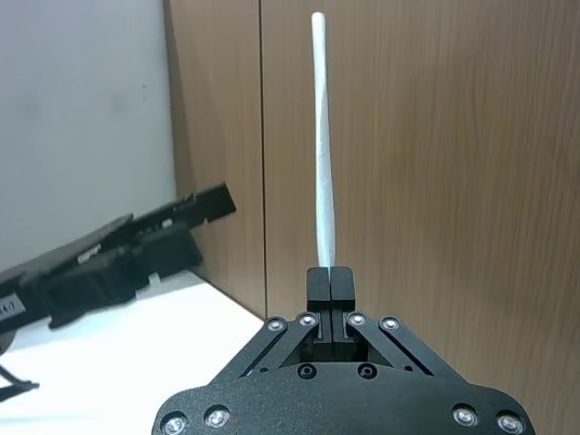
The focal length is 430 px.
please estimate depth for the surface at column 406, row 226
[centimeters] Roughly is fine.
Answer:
Around 43 centimeters
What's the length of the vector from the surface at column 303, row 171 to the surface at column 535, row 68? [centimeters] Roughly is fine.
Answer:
Around 29 centimeters
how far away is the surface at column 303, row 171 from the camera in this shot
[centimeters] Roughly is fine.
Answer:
Around 54 centimeters
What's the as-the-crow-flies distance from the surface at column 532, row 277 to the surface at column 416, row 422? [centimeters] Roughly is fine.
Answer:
Around 27 centimeters
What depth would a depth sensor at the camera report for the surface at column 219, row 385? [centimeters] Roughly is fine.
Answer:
Around 12 centimeters
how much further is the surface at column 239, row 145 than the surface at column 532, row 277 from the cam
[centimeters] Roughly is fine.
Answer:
Around 33 centimeters
